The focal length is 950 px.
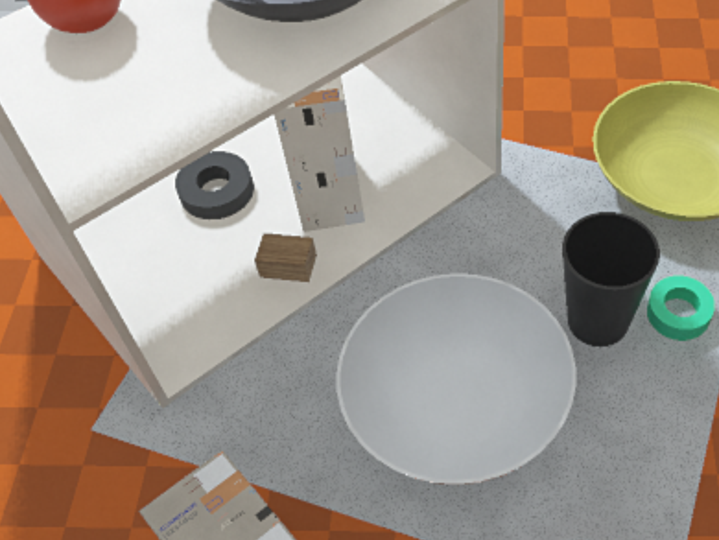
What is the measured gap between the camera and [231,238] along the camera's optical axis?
3.020ft

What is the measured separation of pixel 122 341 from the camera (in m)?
0.750

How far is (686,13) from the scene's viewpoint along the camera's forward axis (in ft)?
3.476

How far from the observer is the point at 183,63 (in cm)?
71.8

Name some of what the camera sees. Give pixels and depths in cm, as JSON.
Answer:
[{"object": "cup", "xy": [607, 262], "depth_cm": 80.9}, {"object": "bowl", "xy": [684, 150], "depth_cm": 93.3}]

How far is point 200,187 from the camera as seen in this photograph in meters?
0.956

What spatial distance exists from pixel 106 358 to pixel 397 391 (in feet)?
0.849

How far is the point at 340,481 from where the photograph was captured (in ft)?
2.531

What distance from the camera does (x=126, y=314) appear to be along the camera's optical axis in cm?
88.2

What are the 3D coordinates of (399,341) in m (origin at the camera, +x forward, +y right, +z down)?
(0.815, 0.035, 0.061)

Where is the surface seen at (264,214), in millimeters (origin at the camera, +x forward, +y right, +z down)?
(934, -89, -54)

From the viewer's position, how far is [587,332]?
79.9cm

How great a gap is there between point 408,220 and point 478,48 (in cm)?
17.8
